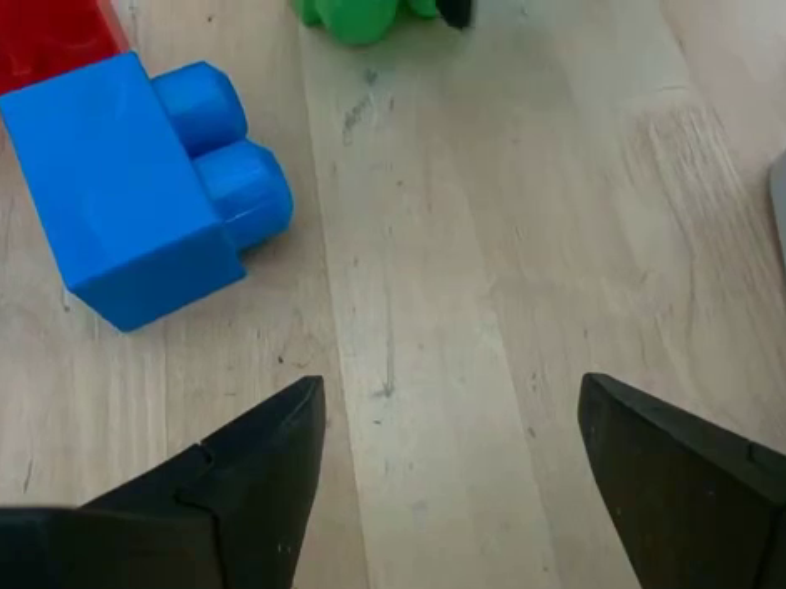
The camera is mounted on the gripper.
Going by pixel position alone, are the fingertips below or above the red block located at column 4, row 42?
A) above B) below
B)

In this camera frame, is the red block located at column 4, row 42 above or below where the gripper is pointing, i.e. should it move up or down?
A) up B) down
A)

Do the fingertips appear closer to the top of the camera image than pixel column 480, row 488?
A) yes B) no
A)

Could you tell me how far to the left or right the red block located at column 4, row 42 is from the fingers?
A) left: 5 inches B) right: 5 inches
A)

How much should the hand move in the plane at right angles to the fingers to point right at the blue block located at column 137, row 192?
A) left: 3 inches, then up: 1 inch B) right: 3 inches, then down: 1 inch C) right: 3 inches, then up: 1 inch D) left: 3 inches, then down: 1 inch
A)

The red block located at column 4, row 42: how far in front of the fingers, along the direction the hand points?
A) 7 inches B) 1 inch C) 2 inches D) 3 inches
D)

